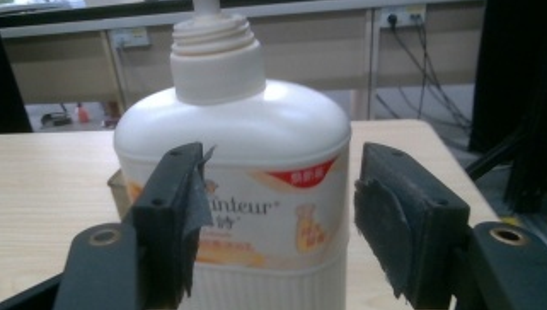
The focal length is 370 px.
- Tell me how far into the scene point (356, 22) sits, measured from the camera. Answer in centimetres.
- 155.8 cm
- Which of these two is further from the camera: point (455, 181), point (379, 130)?
- point (379, 130)
- I'm trying to figure out if point (57, 41) or point (254, 72) is closer to the camera. Which?
- point (254, 72)
- How far is point (254, 72) away from point (191, 29) in centimetres?
- 2.7 cm
- What's the camera depth reading for point (65, 45) in centimetres?
- 169.5 cm
- For this image, determine the depth of point (191, 29). Answer in centimetres.
- 12.8 cm
- Measure how far point (356, 22) and point (57, 41) are from each other. Answer in centimetres.
- 139.1 cm
